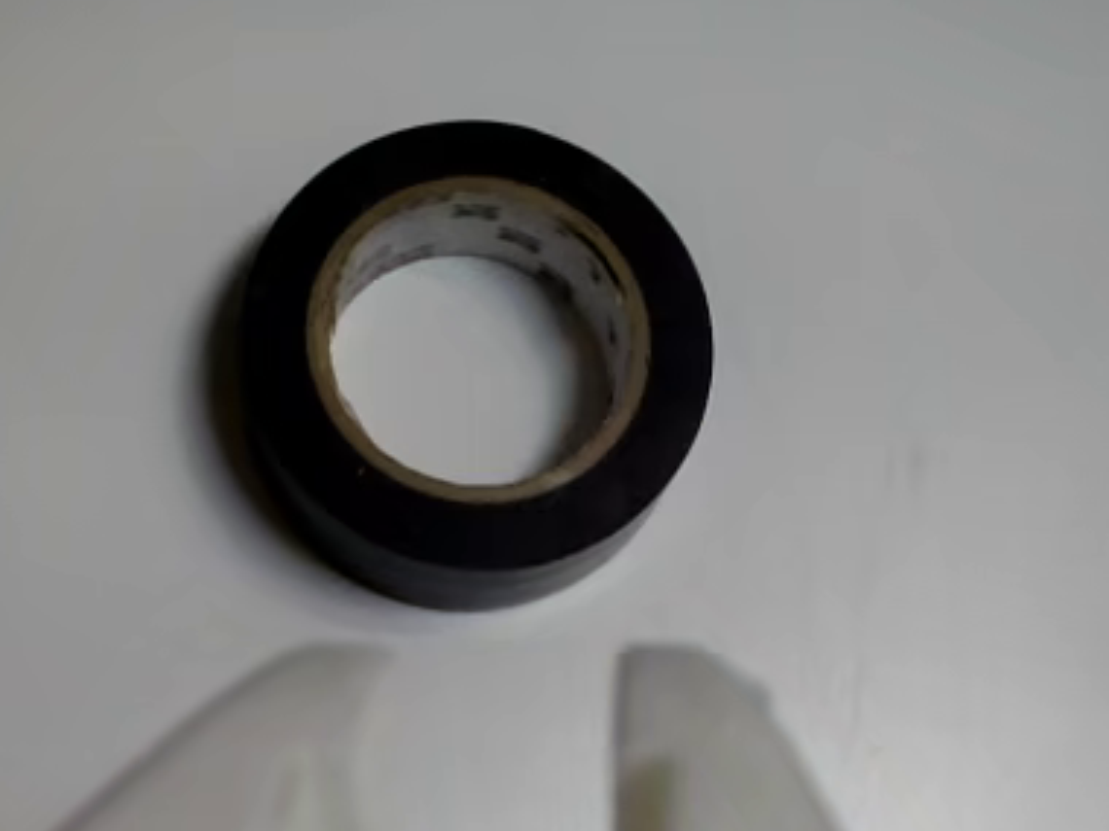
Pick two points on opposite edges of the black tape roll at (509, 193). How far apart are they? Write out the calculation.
Real span ≈ 7.3 cm
Edges: (272, 233), (661, 491)
Span in the image = √((661 − 272)² + (491 − 233)²) = 467 px
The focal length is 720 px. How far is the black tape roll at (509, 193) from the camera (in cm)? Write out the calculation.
Distance = focal length × real span / span in the image = 720 × 7.3 / 467 = 11.3 cm
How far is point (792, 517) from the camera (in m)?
0.125
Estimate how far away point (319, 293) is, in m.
0.111
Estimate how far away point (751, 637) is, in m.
0.121
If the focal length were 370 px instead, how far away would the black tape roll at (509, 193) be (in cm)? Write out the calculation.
Distance = focal length × real span / span in the image = 370 × 7.3 / 467 = 5.8 cm
